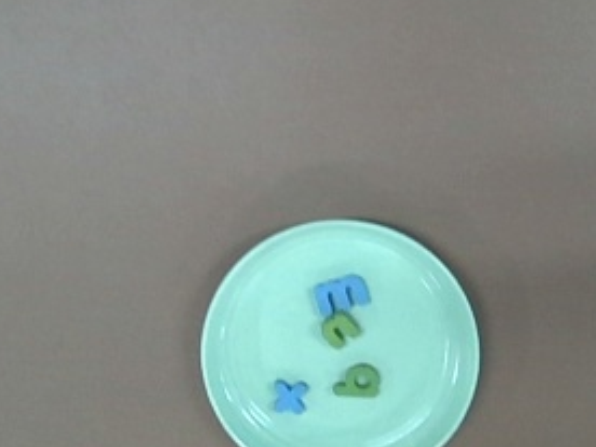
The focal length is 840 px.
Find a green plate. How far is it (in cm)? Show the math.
Pixel: (357, 428)
Edges: (201, 354), (478, 354)
Size in pixels = 478 − 201 = 277 px
Real size ≈ 19.9 cm
Depth = focal length × real size ÷ size in pixels = 840 × 19.9 ÷ 277 = 60.3 cm
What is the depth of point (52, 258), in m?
0.619
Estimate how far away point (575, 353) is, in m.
0.626
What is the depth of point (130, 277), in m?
0.621
